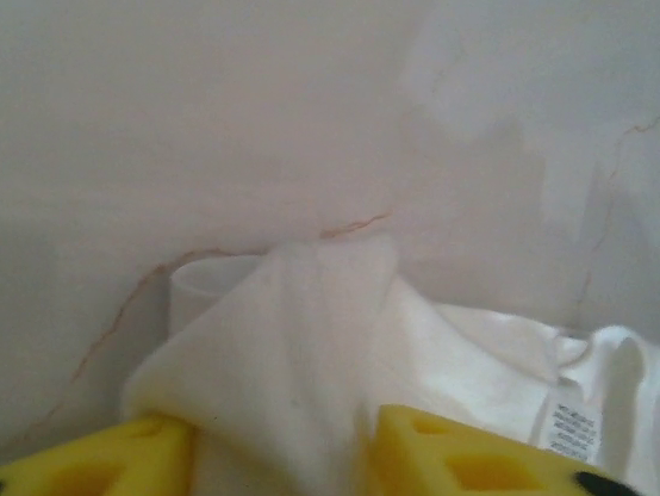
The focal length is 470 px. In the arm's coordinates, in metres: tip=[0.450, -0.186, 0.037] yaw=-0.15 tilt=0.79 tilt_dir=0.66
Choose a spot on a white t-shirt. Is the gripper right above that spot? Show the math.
White t-shirt: pixel (291, 328)
Where the gripper would land: (287, 429)
Error right in the picture ≈ -0.002 m
Error up in the picture ≈ 0.020 m
Picture right, in the arm's axes = (cos(yaw), sin(yaw)) = (cos(-0.15), sin(-0.15)) = (0.989, -0.149)
Picture up, in the arm's axes = (-sin(yaw), cos(yaw)) = (0.149, 0.989)
Move = error right · picture right + error up · picture up = -0.002 · (0.989, -0.149) + 0.020 · (0.149, 0.989) = (0.001, 0.020) m
Target = tip + move = (0.450, -0.186) + (0.001, 0.020) = (0.451, -0.166) m
Length of the move = √(0.001² + 0.020²) = 0.02002 m
Lined up (within 0.02 m)? 0.02002 ≥ 0.02, so no
